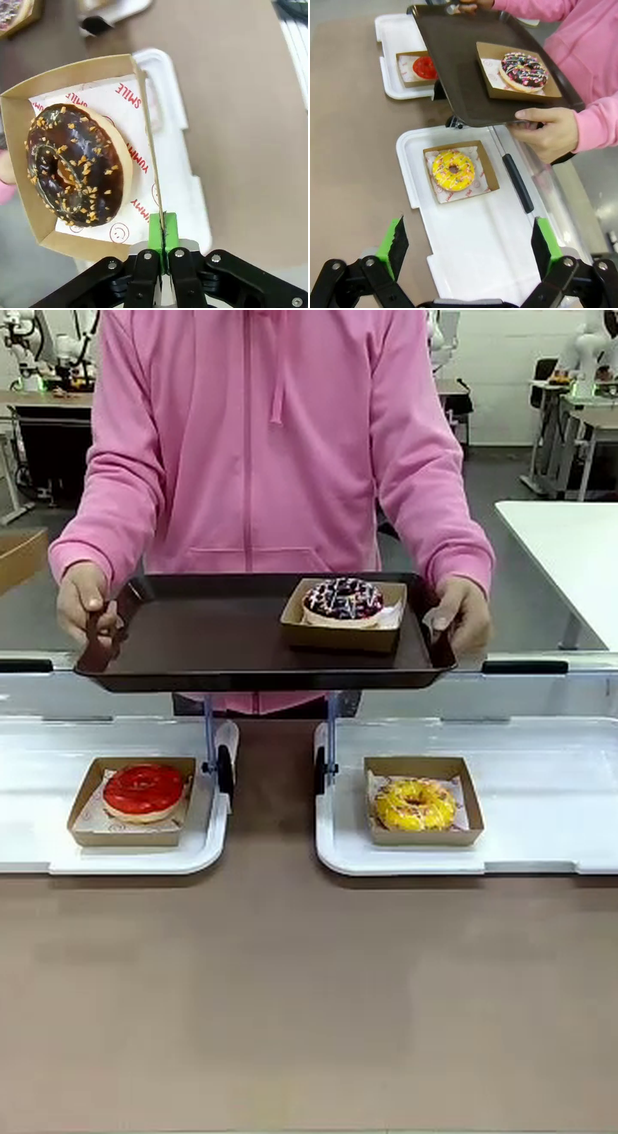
In this photo, does point (152, 13) lie less than 1 m from the point the shot was taken from? Return JSON.

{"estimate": true}

Ranking point (31, 283) and point (179, 166) by distance from the camera, which comes out farther? Return JSON.

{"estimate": "point (31, 283)"}

How far does the camera sit from point (9, 36), in m? Return JSON.

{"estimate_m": 0.371}

Between point (31, 283) and point (248, 14), what's the distance, in m? Return JSON.

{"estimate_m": 3.199}

How far does point (164, 47) sit from point (152, 13), in m? Return JSON.

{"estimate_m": 0.095}

From where this photo was taken, how far away is point (248, 14), in m? Return JSON.

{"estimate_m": 0.403}

Camera-to-point (214, 33) range, in m? Return JSON.

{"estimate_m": 0.435}

